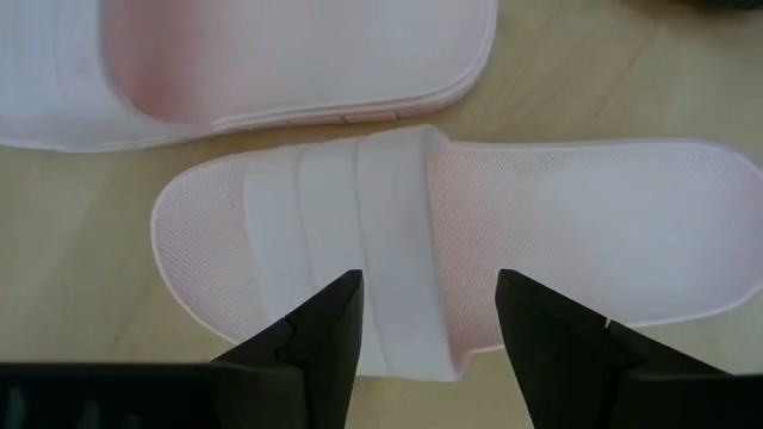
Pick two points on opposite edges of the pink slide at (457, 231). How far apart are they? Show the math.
True size ≈ 9.6 cm
Edges: (457, 142), (457, 378)
Size in the image = 378 − 142 = 236 px
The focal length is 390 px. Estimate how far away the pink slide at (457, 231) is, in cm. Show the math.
Distance = focal length × true size / size in the image = 390 × 9.6 / 236 = 15.9 cm
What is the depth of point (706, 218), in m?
0.15
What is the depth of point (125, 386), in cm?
3.5
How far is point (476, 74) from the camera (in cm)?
15.6
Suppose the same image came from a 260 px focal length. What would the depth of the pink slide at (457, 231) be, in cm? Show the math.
Distance = focal length × true size / size in the image = 260 × 9.6 / 236 = 10.6 cm
